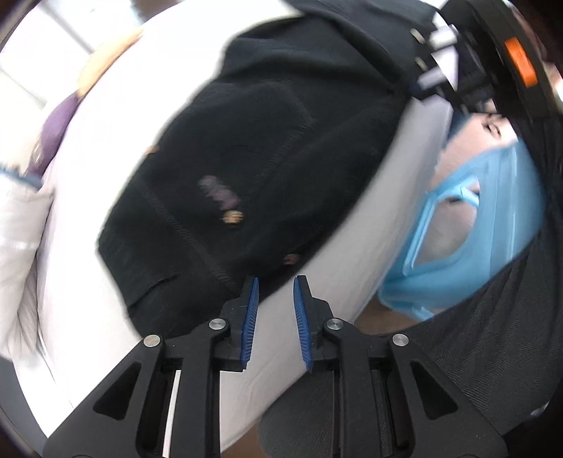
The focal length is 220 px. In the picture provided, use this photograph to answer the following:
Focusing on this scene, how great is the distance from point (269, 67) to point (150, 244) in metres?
0.19

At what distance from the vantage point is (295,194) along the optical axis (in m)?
0.13

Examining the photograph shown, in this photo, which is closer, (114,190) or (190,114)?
(190,114)

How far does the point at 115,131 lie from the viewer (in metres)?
0.28

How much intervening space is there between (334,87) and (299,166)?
0.318 ft

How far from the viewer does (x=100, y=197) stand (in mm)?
246

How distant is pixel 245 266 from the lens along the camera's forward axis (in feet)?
0.41

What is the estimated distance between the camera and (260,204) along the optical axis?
13.0cm

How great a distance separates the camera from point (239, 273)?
0.12 metres

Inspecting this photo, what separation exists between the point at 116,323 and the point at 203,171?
20.3 cm

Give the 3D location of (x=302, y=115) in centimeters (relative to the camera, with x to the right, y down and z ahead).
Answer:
(1.6, -8.9, 14.3)

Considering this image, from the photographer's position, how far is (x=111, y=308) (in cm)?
18.7

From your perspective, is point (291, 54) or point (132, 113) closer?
point (291, 54)

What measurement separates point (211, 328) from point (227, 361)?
0.048 ft

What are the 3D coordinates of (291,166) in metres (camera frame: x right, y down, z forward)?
(0.007, -0.044, 0.134)

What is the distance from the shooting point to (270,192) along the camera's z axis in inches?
5.16

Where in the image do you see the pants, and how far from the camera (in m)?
(246, 169), 0.137 m
